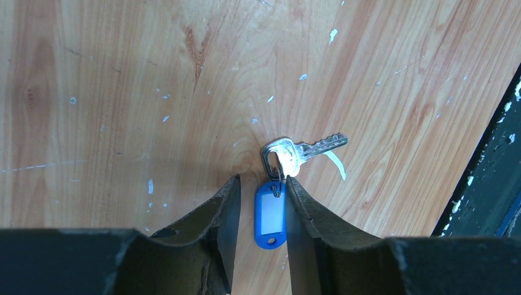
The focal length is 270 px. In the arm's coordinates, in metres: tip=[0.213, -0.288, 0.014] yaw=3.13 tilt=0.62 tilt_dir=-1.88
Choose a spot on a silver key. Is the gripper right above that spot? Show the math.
Silver key: pixel (293, 153)
Spot straight below the gripper: (260, 176)
Offset right in the image ≈ 0.019 m
Offset up in the image ≈ 0.013 m
Image right, in the arm's axes = (cos(yaw), sin(yaw)) = (cos(3.13), sin(3.13)) = (-1.000, 0.012)
Image up, in the arm's axes = (-sin(yaw), cos(yaw)) = (-0.012, -1.000)
Move = offset right * image right + offset up * image up = 0.019 * (-1.000, 0.012) + 0.013 * (-0.012, -1.000) = (-0.019, -0.013) m
Target = tip + move = (0.213, -0.288) + (-0.019, -0.013) = (0.194, -0.301) m
Distance to move = sqrt((-0.019)^2 + (-0.013)^2) = 0.023 m
Lined up (within 0.02 m)? 0.023 >= 0.02, so no
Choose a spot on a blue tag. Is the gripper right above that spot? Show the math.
Blue tag: pixel (270, 207)
Spot straight below the gripper: (260, 176)
Offset right in the image ≈ 0.006 m
Offset up in the image ≈ -0.021 m
Image right, in the arm's axes = (cos(yaw), sin(yaw)) = (cos(3.13), sin(3.13)) = (-1.000, 0.012)
Image up, in the arm's axes = (-sin(yaw), cos(yaw)) = (-0.012, -1.000)
Move = offset right * image right + offset up * image up = 0.006 * (-1.000, 0.012) + (-0.021) * (-0.012, -1.000) = (-0.006, 0.021) m
Target = tip + move = (0.213, -0.288) + (-0.006, 0.021) = (0.207, -0.267) m
Distance to move = sqrt((-0.006)^2 + 0.021^2) = 0.022 m
Lined up (within 0.02 m)? 0.022 >= 0.02, so no
